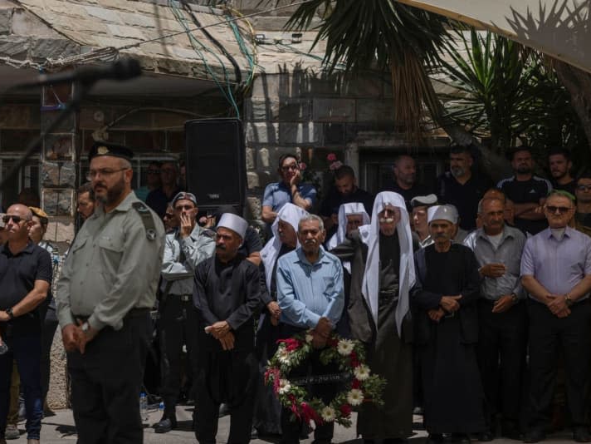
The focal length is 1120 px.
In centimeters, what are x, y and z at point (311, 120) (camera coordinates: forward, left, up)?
(1129, -16, 102)

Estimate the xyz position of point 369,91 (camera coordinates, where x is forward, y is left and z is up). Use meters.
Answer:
(11.35, -0.75, 1.32)

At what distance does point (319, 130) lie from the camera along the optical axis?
37.0ft

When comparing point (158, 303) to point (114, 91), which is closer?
point (158, 303)

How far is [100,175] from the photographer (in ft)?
19.9

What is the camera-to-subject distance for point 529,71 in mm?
10882

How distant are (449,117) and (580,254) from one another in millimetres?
3153

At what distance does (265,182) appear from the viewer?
1113 centimetres

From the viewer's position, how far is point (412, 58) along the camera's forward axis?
34.5 ft

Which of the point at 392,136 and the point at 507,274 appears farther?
the point at 392,136

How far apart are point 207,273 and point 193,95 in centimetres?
456

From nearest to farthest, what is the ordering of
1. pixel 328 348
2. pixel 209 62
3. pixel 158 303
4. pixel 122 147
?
pixel 122 147 < pixel 328 348 < pixel 158 303 < pixel 209 62

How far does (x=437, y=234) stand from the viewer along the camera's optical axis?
8.29 meters

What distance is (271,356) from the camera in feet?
27.6

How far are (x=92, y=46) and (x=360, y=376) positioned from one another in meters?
4.27

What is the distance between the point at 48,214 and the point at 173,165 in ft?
4.60

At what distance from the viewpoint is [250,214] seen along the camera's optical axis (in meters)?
11.2

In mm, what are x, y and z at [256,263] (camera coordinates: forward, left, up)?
(8694, 305, -324)

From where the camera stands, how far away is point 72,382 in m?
6.04

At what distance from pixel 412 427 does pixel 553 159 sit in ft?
9.54

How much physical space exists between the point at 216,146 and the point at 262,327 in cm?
244

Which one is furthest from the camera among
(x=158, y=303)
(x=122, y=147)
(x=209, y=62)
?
(x=209, y=62)

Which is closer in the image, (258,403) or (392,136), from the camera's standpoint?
(258,403)
